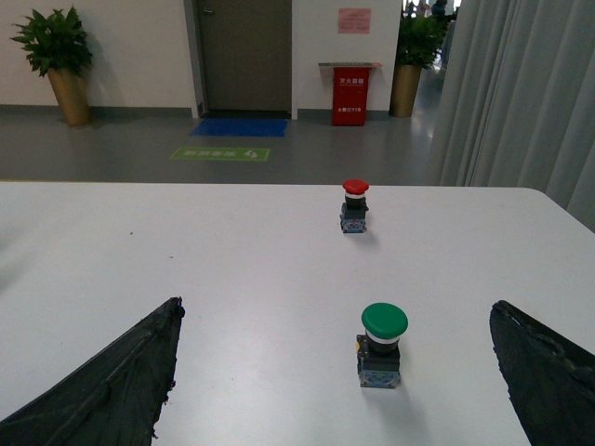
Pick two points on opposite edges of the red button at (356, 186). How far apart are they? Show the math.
Actual size ≈ 3.6 cm
Endpoints: (343, 186), (368, 186)
Size in pixels = 368 − 343 = 25 px
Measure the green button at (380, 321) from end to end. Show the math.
Actual size ≈ 3.6 cm
Endpoints: (362, 321), (407, 321)
Size in pixels = 407 − 362 = 45 px
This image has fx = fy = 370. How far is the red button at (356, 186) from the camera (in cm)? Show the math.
Distance from the camera = focal length × actual size ÷ size in pixels = 370 × 3.6 ÷ 25 = 53.3 cm
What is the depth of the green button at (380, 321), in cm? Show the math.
Distance from the camera = focal length × actual size ÷ size in pixels = 370 × 3.6 ÷ 45 = 29.6 cm
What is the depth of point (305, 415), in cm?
30.9
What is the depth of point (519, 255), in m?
0.514
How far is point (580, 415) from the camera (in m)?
0.071
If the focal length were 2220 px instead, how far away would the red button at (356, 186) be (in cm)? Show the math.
Distance from the camera = focal length × actual size ÷ size in pixels = 2220 × 3.6 ÷ 25 = 319.7 cm
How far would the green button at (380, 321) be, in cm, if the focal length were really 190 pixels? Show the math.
Distance from the camera = focal length × actual size ÷ size in pixels = 190 × 3.6 ÷ 45 = 15.2 cm
